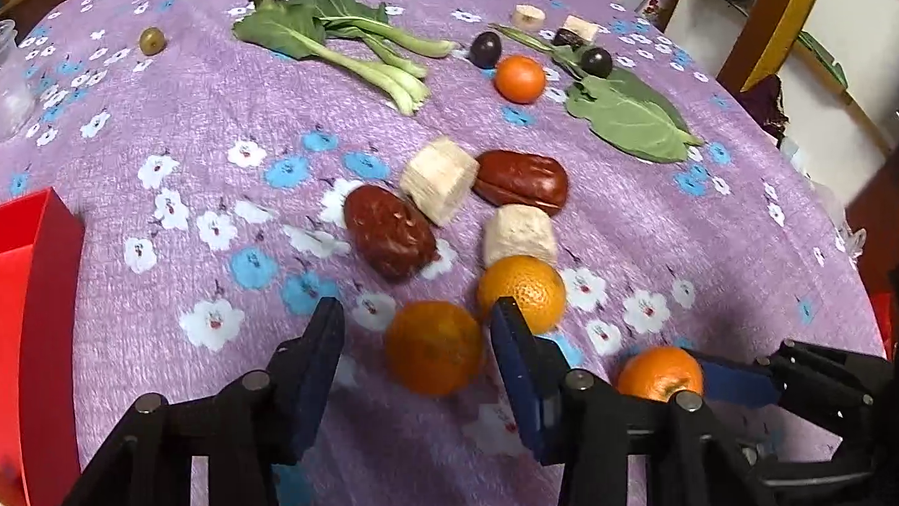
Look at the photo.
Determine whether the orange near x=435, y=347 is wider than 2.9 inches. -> No
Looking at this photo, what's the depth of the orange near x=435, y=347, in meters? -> 0.112 meters
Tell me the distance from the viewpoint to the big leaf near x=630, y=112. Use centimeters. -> 24.1 centimeters
